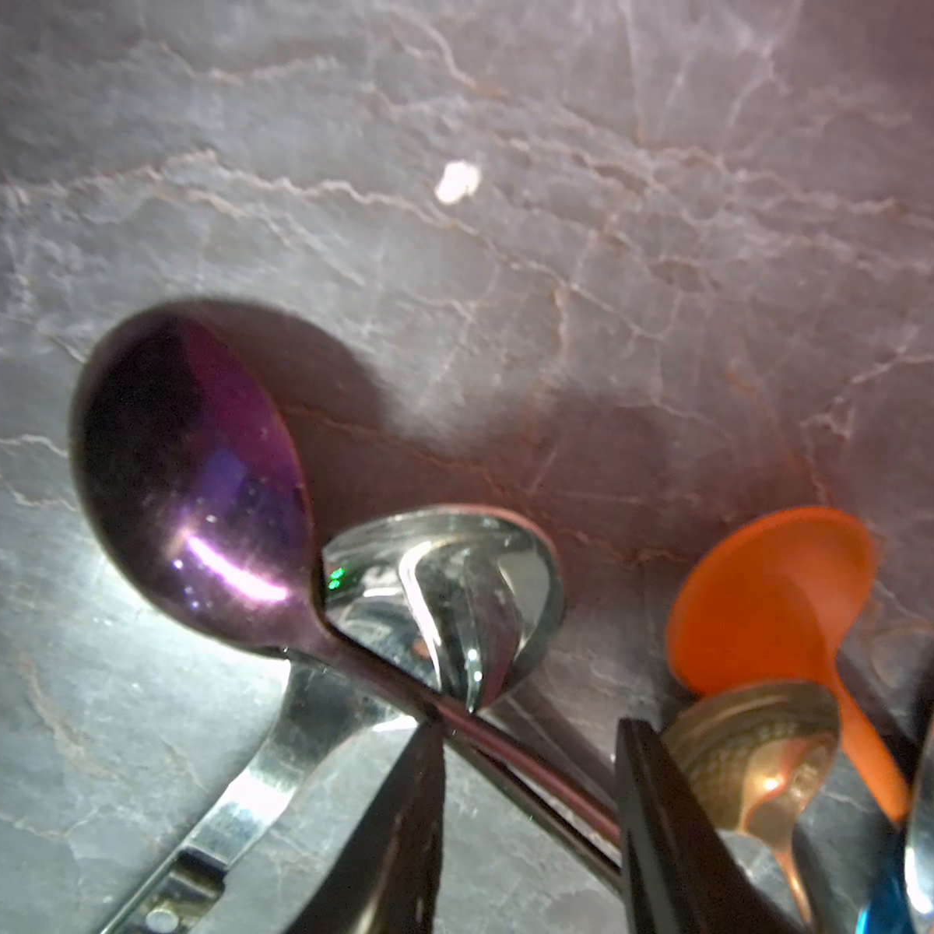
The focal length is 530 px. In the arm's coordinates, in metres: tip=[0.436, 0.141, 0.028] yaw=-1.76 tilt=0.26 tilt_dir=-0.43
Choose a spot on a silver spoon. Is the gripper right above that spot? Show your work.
Silver spoon: pixel (439, 590)
Spot straight below the gripper: (528, 698)
Offset right in the picture ≈ -0.017 m
Offset up in the picture ≈ 0.028 m
Picture right, in the arm's axes = (cos(yaw), sin(yaw)) = (cos(-1.76), sin(-1.76)) = (-0.188, -0.982)
Picture up, in the arm's axes = (-sin(yaw), cos(yaw)) = (0.982, -0.188)
Move = offset right × picture right + offset up × picture up = -0.017 × (-0.188, -0.982) + 0.028 × (0.982, -0.188) = (0.031, 0.011) m
Target = tip + move = (0.436, 0.141) + (0.031, 0.011) = (0.467, 0.152) m
Distance to move = √(0.031² + 0.011²) = 0.033 m
Lined up (within 0.02 m)? 0.033 ≥ 0.02, so no
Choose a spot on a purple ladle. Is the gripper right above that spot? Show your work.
Purple ladle: pixel (187, 476)
Spot straight below the gripper: (528, 698)
Offset right in the picture ≈ -0.055 m
Offset up in the picture ≈ 0.049 m
Picture right, in the arm's axes = (cos(yaw), sin(yaw)) = (cos(-1.76), sin(-1.76)) = (-0.188, -0.982)
Picture up, in the arm's axes = (-sin(yaw), cos(yaw)) = (0.982, -0.188)
Move = offset right × picture right + offset up × picture up = -0.055 × (-0.188, -0.982) + 0.049 × (0.982, -0.188) = (0.058, 0.045) m
Target = tip + move = (0.436, 0.141) + (0.058, 0.045) = (0.494, 0.186) m
Distance to move = √(0.058² + 0.045²) = 0.073 m
Lined up (within 0.02 m)? 0.073 ≥ 0.02, so no
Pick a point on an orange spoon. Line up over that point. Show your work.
Orange spoon: pixel (770, 590)
Spot straight below the gripper: (528, 698)
Offset right in the picture ≈ 0.046 m
Offset up in the picture ≈ 0.026 m
Picture right, in the arm's axes = (cos(yaw), sin(yaw)) = (cos(-1.76), sin(-1.76)) = (-0.188, -0.982)
Picture up, in the arm's axes = (-sin(yaw), cos(yaw)) = (0.982, -0.188)
Move = offset right × picture right + offset up × picture up = 0.046 × (-0.188, -0.982) + 0.026 × (0.982, -0.188) = (0.017, -0.050) m
Target = tip + move = (0.436, 0.141) + (0.017, -0.050) = (0.453, 0.091) m
Distance to move = √(0.017² + (-0.050)²) = 0.053 m
Lined up already (within 0.02 m)? 0.053 ≥ 0.02, so no
